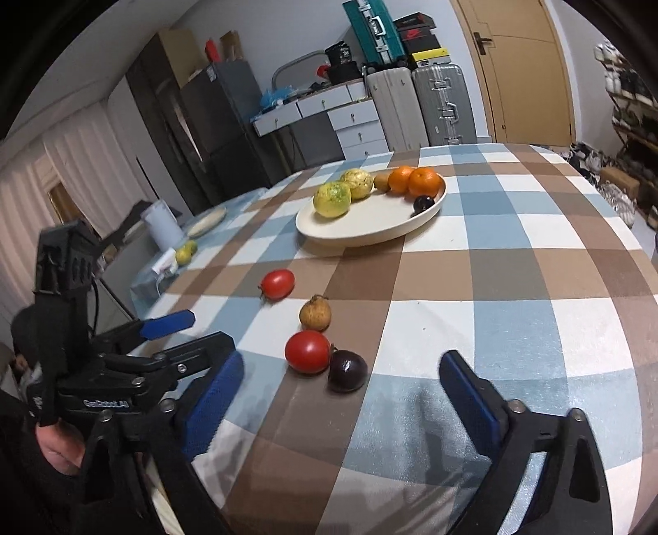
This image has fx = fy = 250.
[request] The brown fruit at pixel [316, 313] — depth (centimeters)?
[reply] 18.9cm
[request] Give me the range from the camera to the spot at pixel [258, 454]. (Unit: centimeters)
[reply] 13.5cm
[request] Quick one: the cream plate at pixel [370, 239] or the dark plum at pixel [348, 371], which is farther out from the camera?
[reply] The cream plate
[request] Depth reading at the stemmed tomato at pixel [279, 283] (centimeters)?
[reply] 23.8cm
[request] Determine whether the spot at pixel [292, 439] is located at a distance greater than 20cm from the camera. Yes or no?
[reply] No
